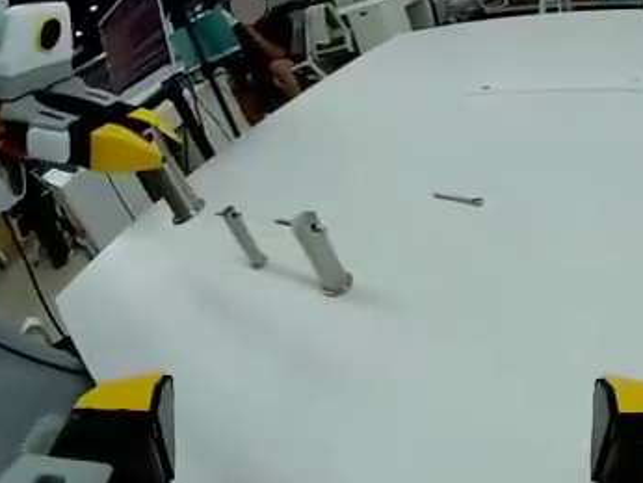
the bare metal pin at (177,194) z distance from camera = 235 mm.
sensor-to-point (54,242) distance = 3120 mm.
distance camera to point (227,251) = 416 mm.
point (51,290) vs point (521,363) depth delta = 2542 mm.
